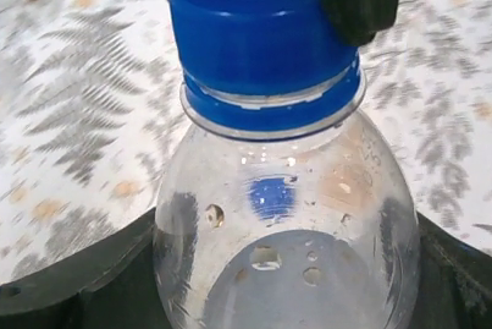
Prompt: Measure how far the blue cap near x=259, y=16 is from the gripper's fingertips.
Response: Straight-line range from the fingertips to the blue cap near x=259, y=16: 0.092 meters.

